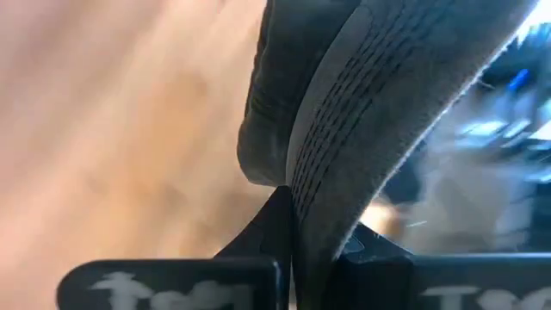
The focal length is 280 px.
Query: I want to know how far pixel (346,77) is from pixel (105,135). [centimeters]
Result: My estimate is 26.6 cm.
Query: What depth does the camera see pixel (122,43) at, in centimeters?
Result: 27.7 cm from the camera.
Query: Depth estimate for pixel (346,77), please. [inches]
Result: About 3.2 in.
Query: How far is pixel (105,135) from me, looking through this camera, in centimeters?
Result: Roughly 27.1 cm.
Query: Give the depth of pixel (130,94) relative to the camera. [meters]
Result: Depth: 0.283 m.
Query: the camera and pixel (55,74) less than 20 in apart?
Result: yes
